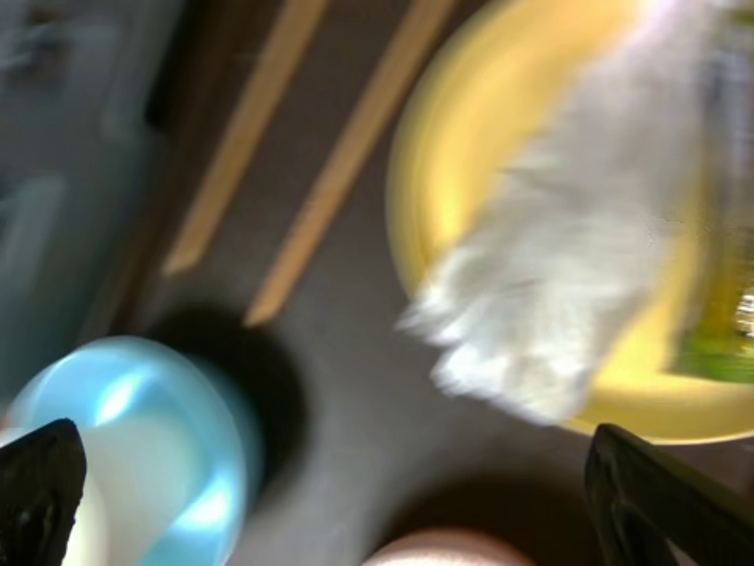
How far apart are the jaw tips and the light-blue bowl at pixel (121, 378)? Answer in centimetres.
20
If we only count the gripper's forward direction, how far is the yellow plate at pixel (498, 79) from the fingertips? Answer in centimetres.
16
Which way, up or down in its own camera frame, should the end effector shift to point directly at the yellow plate at pixel (498, 79)?
up
